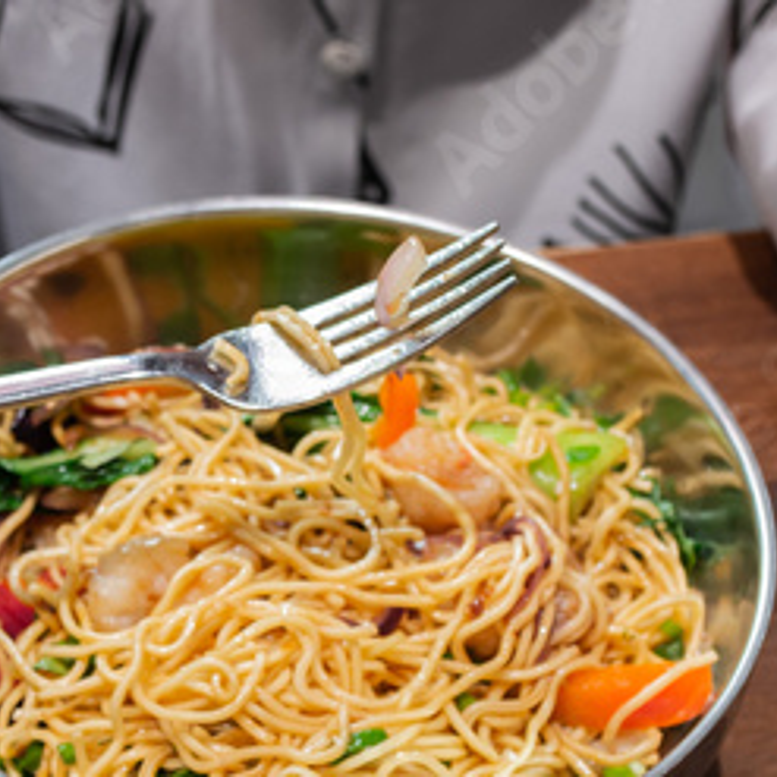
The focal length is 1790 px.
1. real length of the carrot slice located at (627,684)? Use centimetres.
2.6
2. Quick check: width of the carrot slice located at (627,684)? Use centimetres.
1.1
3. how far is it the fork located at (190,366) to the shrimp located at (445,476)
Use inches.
2.4
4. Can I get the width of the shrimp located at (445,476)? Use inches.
0.6
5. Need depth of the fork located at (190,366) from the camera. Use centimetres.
30.0
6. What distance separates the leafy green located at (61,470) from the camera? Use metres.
0.337
